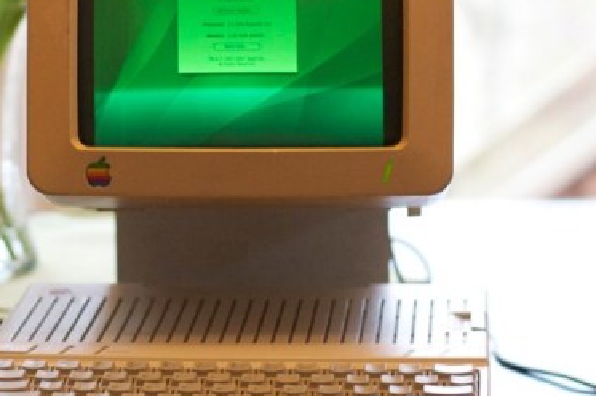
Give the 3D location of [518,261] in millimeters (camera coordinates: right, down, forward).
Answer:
(214, 61, 1610)

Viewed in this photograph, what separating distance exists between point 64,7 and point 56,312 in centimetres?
21

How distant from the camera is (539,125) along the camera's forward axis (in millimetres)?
3367

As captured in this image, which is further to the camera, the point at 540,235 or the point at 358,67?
the point at 540,235

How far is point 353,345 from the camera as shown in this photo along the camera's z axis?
1.05m

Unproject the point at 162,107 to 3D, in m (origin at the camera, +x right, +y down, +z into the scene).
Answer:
(-0.09, -0.06, 1.12)

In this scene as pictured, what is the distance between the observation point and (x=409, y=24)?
1097 mm

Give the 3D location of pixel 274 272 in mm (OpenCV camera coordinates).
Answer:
(-18, 54, 1201)

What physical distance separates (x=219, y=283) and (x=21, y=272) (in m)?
0.33

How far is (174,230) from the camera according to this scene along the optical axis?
1202mm

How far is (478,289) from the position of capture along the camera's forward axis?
1155mm

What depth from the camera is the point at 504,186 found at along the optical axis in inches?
133

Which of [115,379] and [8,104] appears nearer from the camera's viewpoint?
[115,379]

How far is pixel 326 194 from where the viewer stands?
1.11 m

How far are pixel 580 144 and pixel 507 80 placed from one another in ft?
0.70

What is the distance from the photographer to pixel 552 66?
333cm

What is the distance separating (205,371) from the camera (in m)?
1.01

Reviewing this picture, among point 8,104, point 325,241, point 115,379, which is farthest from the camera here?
point 8,104

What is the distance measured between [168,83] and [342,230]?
0.18 metres

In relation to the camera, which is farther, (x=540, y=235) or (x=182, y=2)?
(x=540, y=235)

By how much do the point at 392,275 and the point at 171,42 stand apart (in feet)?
1.48

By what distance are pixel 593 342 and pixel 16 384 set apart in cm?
52

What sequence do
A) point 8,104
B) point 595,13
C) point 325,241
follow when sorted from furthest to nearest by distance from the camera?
point 595,13, point 8,104, point 325,241
